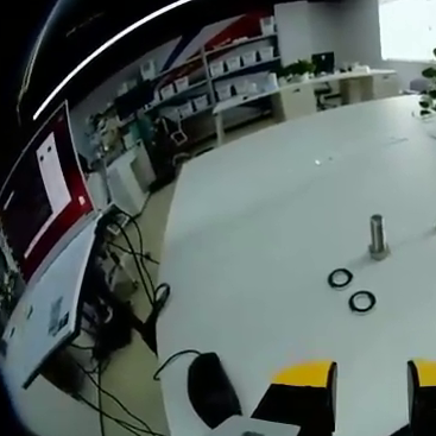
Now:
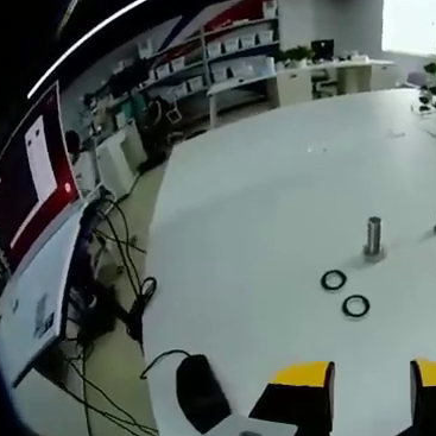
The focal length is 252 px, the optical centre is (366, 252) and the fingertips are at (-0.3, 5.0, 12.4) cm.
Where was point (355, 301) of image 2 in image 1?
[362, 297]
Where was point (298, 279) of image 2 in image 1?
[306, 279]
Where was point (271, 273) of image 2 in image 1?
[279, 275]
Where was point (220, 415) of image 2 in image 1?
[228, 412]
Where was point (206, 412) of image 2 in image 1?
[217, 407]
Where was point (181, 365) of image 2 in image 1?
[192, 364]
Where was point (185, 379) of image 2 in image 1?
[197, 377]
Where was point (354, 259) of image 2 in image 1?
[360, 258]
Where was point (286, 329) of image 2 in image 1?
[294, 327]
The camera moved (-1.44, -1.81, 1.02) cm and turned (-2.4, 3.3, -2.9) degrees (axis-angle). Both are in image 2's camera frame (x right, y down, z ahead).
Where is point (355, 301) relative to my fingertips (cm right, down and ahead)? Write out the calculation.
Same point in image 1: (362, 297)
Lens distortion: small
Corrected for the turn = (362, 297) rotated by (2.4, -3.3, 2.9) degrees = (346, 286)
Parallax in y = 286 - 301 = -15 px
Pixels from centre = 286 - 252 = 34 px
Depth = (focal length * move down - pixels from centre * move ahead) / parallax = (252 * (-1.81) - 34 * 1.02) / (-15) = (-456.12 - 34.68) / (-15) = -490.8 / (-15) = 32.7 cm
Right of the camera = (x - centre x) * depth / focal length = (355 - 366) * 32.7 / 252 = -1.4 cm
Down from the camera = (y - centre y) * depth / focal length = (301 - 252) * 32.7 / 252 = 6.4 cm
From the fingertips = (right, down, depth) - fingertips = (-1.4, 6.4, 32.7) - (-0.3, 5.0, 12.4) = (-1.1, 1.4, 20.3) cm
Between the fingers? no
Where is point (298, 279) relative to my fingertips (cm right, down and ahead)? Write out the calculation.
Same point in image 1: (306, 279)
Lens distortion: small
Corrected for the turn = (306, 279) rotated by (2.4, -3.3, 2.9) degrees = (290, 265)
Parallax in y = 265 - 279 = -14 px
Pixels from centre = 265 - 252 = 13 px
Depth = (focal length * move down - pixels from centre * move ahead) / parallax = (252 * (-1.81) - 13 * 1.02) / (-14) = (-456.12 - 13.26) / (-14) = -469.38 / (-14) = 33.5 cm
Right of the camera ~ -9.3 cm
Down from the camera ~ 3.8 cm
From the fingertips = (right, down, depth) - fingertips = (-9.3, 3.8, 33.5) - (-0.3, 5.0, 12.4) = (-9.0, -1.2, 21.1) cm
Between the fingers? no
